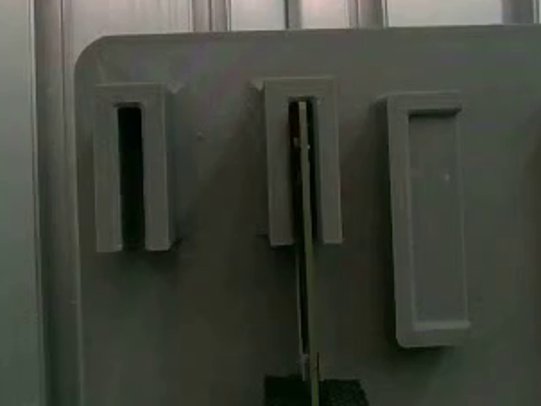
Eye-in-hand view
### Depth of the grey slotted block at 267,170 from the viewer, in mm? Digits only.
156

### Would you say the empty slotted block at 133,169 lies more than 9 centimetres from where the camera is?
Yes

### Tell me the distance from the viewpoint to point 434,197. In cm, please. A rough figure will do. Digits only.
17

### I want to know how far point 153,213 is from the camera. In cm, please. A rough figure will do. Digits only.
15

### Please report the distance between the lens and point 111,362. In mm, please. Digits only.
173

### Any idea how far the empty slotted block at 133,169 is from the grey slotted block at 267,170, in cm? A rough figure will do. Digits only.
3

